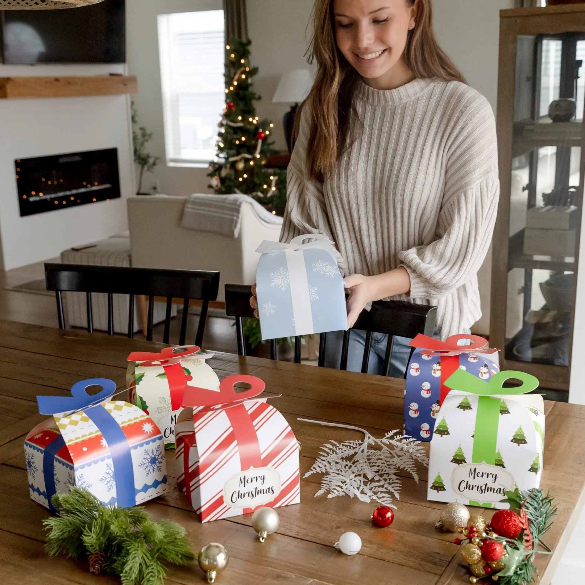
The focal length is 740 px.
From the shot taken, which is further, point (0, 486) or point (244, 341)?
point (244, 341)

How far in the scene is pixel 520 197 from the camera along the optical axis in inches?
124

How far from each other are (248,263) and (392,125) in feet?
8.02

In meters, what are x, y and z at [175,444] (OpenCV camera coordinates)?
(-0.18, 0.23, 1.10)

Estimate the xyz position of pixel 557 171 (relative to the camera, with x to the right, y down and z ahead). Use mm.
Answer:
(1102, -505, 3063)

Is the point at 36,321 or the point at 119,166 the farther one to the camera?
the point at 119,166

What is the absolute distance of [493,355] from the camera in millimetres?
1155

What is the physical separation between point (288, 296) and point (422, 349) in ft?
0.76

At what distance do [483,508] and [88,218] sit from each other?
6680mm

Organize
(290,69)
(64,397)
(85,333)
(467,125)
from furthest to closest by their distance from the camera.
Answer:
(290,69) > (85,333) > (467,125) > (64,397)

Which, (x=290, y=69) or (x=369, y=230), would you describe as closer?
(x=369, y=230)

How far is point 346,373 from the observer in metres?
1.49

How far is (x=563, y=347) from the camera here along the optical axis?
10.8 feet

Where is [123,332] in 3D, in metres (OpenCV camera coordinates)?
(-1.03, 0.25, 4.51)

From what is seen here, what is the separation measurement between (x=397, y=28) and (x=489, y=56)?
5328 millimetres

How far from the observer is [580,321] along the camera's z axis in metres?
2.03

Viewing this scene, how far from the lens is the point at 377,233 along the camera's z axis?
1.65m

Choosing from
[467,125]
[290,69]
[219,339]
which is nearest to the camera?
[467,125]

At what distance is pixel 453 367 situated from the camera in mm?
1108

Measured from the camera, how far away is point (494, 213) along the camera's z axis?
1.52 metres

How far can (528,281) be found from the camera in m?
3.24

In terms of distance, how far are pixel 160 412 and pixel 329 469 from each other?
270mm

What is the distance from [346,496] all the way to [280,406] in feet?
1.12
